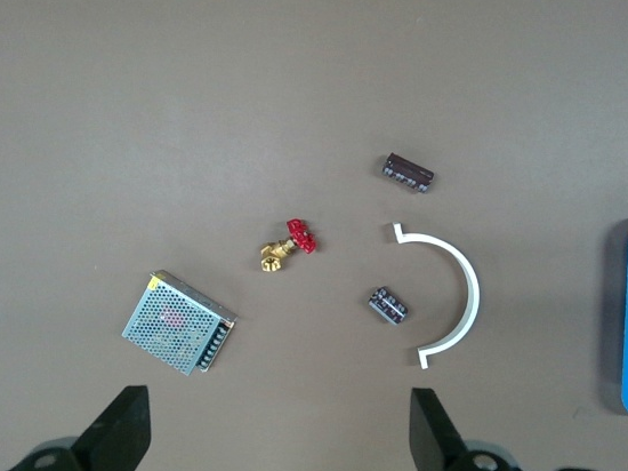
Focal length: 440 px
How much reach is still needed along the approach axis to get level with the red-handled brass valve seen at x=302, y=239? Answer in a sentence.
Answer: Only counting the approach direction, the red-handled brass valve seen at x=302, y=239 is forward of the fingertip plane by 408 mm.
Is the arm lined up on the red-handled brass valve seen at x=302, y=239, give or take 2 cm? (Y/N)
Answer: N.
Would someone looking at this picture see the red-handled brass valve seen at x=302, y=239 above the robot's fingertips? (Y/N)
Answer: Y.
